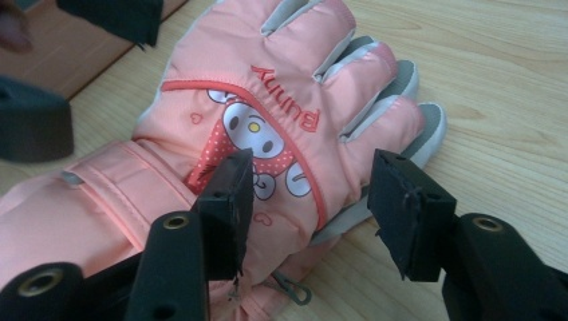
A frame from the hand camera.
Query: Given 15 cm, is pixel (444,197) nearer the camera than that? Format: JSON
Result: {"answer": true}
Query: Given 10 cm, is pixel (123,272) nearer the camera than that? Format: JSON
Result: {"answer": true}
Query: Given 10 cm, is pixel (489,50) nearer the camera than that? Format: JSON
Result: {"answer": false}
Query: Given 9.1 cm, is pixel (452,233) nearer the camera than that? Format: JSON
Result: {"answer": true}
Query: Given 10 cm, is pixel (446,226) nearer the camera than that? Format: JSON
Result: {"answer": true}
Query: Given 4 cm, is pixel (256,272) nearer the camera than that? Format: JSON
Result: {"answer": false}
